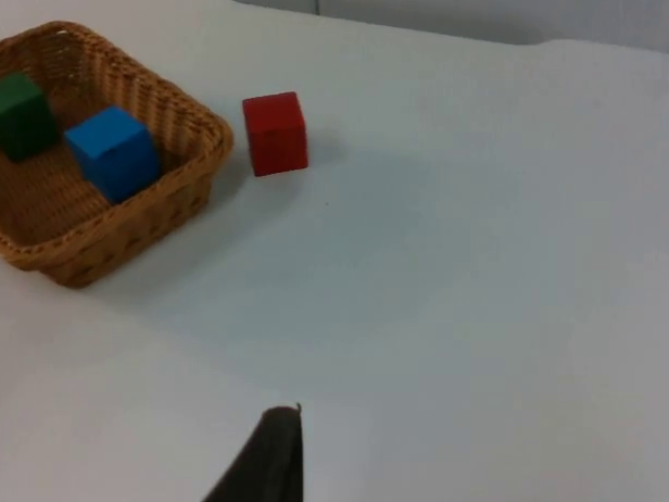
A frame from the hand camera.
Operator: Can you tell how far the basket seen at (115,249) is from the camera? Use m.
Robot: about 0.501m
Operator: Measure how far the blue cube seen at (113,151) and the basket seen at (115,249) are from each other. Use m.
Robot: about 0.081m
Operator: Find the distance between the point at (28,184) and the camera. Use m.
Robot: about 0.579m
